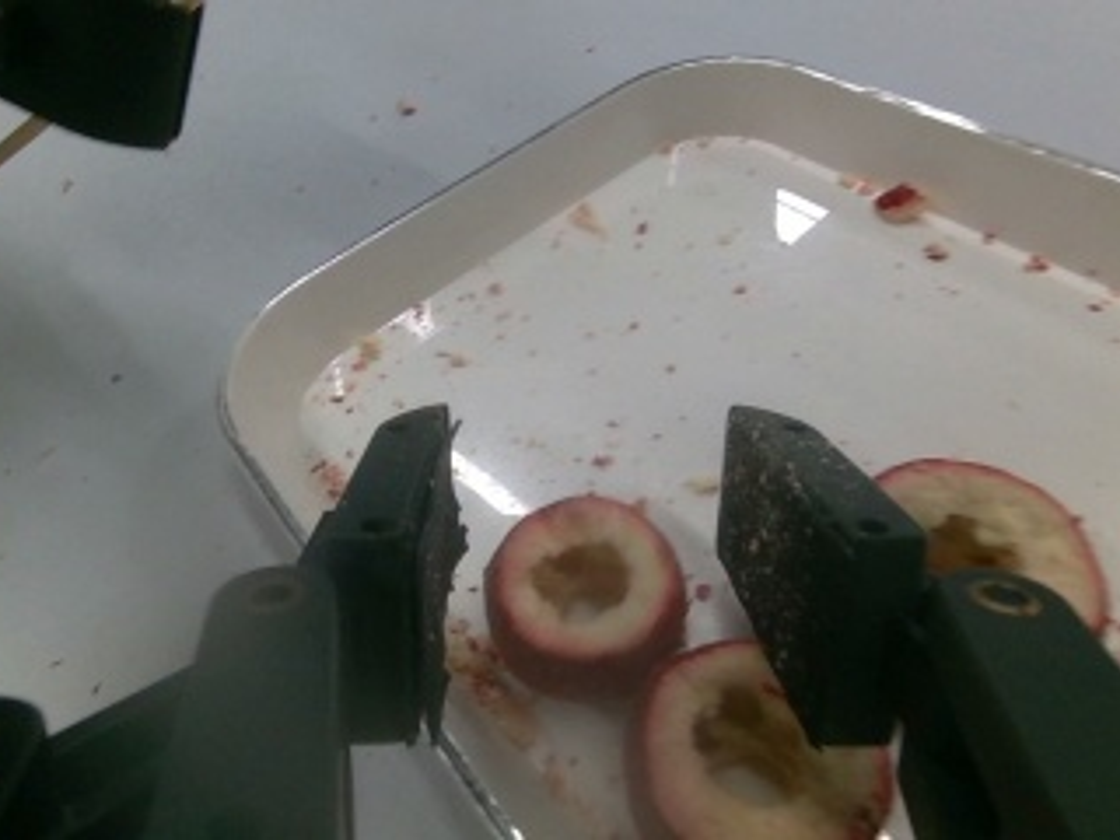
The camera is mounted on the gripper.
In this wrist photo, which way must the red fruit slice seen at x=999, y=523 be shifted sideways to sit at the horizontal centre?
A. left
B. right
A
If the tray seen at x=659, y=274 were slid to the red fruit slice, which way would it move in the image, down or up?
A. up
B. down
B
From the camera's point of view, does the tray seen at x=659, y=274 need to move closer or farther to get to the red cored fruit seen at x=586, y=589?
A. closer
B. farther
A
Going by the photo, to move the red fruit slice to where the tray seen at x=659, y=274 is, would you go right or left?
A. left
B. right
A
Is the width of the red cored fruit seen at x=586, y=589 shorter than 60 millimetres?
A. No
B. Yes
B
Please say whether the red fruit slice appears left or right of the red cored fruit seen at x=586, y=589 in the photo.
A. right
B. left
A
